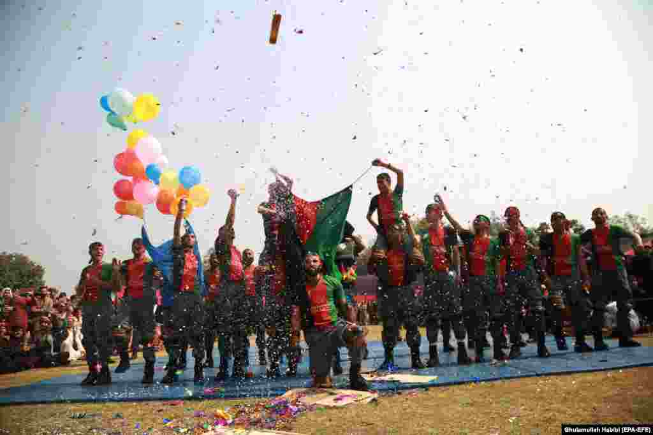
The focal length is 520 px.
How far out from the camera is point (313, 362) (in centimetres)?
606

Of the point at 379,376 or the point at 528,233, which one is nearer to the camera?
the point at 379,376

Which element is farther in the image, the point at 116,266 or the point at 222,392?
the point at 116,266

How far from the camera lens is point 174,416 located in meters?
5.50

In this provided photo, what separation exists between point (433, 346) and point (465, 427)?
3.29 m

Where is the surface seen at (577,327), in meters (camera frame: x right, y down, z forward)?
(3.86, 1.69, 8.04)

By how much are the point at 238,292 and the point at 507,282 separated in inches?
161

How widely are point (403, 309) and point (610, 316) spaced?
5.37m

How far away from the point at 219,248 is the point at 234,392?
2.36 metres

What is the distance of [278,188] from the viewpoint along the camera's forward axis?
7676mm

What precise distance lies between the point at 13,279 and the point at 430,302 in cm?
4650

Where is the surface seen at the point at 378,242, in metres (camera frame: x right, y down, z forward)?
(0.78, 0.38, 7.82)

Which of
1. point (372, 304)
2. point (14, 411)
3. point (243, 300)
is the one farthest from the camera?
point (372, 304)

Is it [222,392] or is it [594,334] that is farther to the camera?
[594,334]

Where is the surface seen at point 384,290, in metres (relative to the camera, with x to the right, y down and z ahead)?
(0.84, 1.06, 7.62)

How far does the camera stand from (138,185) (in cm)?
1005

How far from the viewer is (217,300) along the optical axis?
25.9 ft

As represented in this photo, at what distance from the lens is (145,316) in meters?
8.55

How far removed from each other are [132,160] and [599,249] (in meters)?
8.37

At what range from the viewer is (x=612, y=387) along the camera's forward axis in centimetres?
537

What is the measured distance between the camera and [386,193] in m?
7.82

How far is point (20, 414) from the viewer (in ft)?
20.0

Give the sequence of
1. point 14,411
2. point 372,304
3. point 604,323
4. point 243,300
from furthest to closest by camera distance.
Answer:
point 372,304, point 604,323, point 243,300, point 14,411
